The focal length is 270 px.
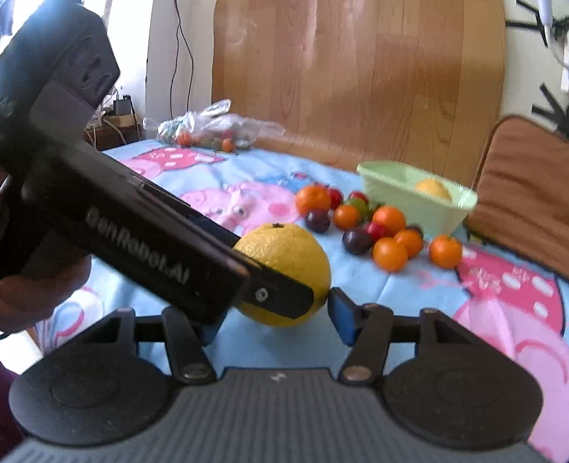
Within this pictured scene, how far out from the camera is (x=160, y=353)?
0.455 feet

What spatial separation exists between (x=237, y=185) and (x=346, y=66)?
0.365 m

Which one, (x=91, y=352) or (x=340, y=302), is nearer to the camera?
(x=91, y=352)

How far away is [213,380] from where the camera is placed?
0.055 metres

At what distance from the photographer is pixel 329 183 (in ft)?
1.470

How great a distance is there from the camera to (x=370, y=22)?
1.367 feet

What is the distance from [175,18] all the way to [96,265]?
863 millimetres

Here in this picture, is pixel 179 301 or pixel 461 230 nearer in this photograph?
pixel 179 301

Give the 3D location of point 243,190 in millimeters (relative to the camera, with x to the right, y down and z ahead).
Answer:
(-57, -58, 376)

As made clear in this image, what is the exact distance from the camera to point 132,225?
0.228ft

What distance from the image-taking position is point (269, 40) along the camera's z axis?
567 mm

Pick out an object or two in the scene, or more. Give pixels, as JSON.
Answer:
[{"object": "clear plastic bag", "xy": [209, 125]}]

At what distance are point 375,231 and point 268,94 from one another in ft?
1.749

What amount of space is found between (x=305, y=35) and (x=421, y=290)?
0.590 metres

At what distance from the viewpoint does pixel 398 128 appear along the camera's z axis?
497 mm

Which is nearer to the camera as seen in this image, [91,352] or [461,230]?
[91,352]

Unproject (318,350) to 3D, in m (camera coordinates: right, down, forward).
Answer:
(0.022, 0.075, 0.159)

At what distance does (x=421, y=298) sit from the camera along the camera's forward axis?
20.5cm
